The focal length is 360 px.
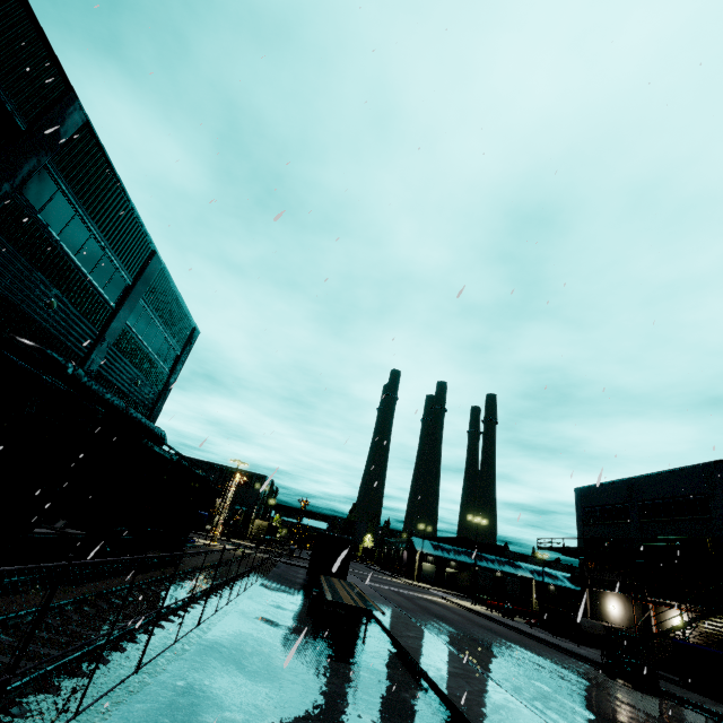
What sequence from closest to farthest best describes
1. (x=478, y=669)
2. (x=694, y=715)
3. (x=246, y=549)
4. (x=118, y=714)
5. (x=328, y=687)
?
(x=118, y=714)
(x=328, y=687)
(x=478, y=669)
(x=694, y=715)
(x=246, y=549)

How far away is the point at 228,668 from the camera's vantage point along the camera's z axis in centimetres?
876

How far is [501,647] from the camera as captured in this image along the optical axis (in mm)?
20547

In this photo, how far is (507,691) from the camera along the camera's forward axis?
11.1 m

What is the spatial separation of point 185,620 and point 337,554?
591 inches

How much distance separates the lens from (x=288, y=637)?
13.1m

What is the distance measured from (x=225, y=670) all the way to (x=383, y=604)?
19274 millimetres

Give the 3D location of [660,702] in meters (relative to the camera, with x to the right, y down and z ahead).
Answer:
(13.43, 15.31, 16.25)

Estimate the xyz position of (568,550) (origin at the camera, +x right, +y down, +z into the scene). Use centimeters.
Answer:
(2184, 1994, 3809)

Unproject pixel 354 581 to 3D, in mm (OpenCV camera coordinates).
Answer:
(-780, 23344, 38406)

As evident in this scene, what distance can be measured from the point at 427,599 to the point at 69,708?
43.8 metres

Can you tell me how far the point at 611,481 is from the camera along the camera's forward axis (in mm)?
38781

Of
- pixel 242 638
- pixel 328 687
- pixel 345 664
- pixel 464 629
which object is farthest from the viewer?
pixel 464 629

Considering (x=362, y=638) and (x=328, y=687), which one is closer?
(x=328, y=687)

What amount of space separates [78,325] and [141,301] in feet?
14.6

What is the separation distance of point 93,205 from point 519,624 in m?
45.1

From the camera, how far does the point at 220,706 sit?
6.75 meters

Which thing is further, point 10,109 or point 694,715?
point 694,715

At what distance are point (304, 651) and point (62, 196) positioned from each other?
18752 mm

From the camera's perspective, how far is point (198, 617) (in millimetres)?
11461

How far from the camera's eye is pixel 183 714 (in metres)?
6.07

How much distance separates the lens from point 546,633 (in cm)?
3341

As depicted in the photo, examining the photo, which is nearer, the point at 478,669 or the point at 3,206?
the point at 3,206
